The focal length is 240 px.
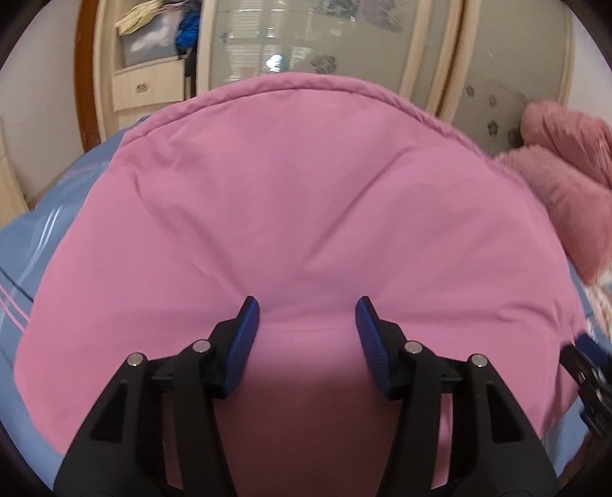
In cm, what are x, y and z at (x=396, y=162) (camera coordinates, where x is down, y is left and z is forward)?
(-5.6, -6.2, 14.7)

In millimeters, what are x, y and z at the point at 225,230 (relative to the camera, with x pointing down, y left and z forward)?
(-8, 44, 123)

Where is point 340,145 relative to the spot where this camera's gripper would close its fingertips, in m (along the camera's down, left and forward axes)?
(-0.101, -0.024, 0.016)

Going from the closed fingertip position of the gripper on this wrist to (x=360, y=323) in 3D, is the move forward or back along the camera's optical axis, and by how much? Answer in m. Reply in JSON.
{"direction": "back", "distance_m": 0.035}

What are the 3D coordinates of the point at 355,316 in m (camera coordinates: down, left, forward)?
(0.032, -0.022, 0.100)

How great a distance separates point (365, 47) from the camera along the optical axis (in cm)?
62.6

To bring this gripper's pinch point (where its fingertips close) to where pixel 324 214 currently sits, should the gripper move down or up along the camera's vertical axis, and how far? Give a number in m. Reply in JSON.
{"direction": "up", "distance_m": 0.051}

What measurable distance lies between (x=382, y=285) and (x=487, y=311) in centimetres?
6.5

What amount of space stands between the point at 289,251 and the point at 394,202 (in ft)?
0.22

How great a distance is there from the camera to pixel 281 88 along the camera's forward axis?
0.569ft

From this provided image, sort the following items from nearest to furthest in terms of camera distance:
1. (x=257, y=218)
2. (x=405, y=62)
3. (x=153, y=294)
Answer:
1. (x=153, y=294)
2. (x=257, y=218)
3. (x=405, y=62)

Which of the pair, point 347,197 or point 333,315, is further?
point 347,197

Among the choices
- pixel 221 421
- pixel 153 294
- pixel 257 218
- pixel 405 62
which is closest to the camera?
pixel 221 421

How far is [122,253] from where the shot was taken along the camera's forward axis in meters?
0.11

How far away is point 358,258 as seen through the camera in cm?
11.2

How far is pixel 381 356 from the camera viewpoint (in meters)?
0.07

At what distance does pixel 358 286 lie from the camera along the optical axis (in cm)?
10.6

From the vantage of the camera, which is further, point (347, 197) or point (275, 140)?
point (275, 140)

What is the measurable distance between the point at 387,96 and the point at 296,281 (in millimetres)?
189

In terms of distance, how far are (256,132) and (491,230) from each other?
180 mm

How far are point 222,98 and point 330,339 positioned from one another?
0.668 ft

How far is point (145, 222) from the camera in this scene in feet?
0.41

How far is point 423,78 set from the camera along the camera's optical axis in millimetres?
699

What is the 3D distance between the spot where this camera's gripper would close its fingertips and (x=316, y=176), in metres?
0.07

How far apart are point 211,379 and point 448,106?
3.712ft

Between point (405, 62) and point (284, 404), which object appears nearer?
point (284, 404)

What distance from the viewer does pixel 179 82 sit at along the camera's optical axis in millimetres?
733
